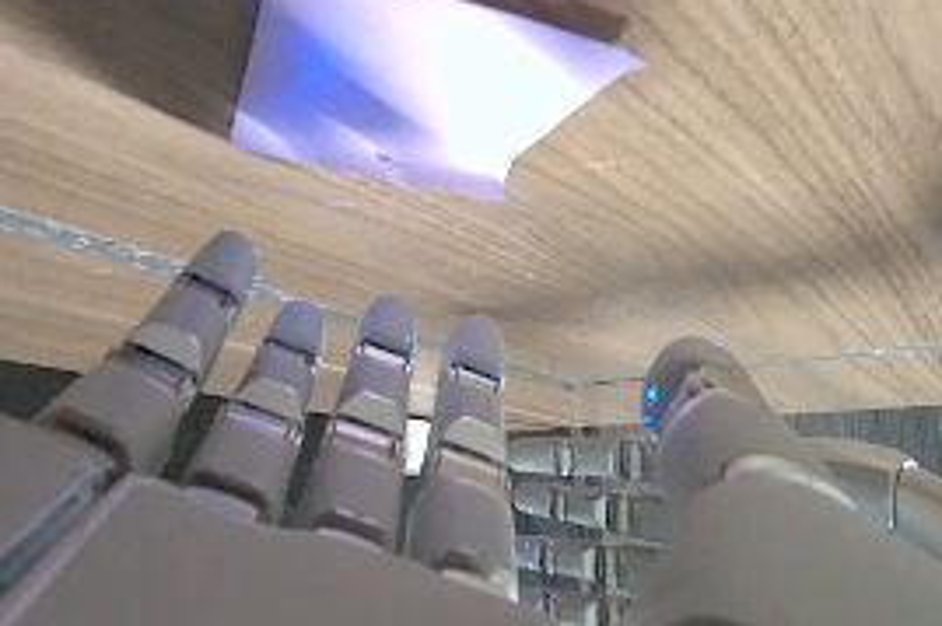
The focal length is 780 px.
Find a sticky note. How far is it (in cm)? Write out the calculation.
Location: (411, 68)
Edges: (251, 35), (562, 118)
Apparent size = √((562 − 251)² + (118 − 35)²) = 322 px
Actual size ≈ 7.5 cm
Depth = focal length × actual size ÷ apparent size = 780 × 7.5 ÷ 322 = 18.2 cm
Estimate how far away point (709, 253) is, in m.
0.27
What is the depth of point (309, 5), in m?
0.15
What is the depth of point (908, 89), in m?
0.17
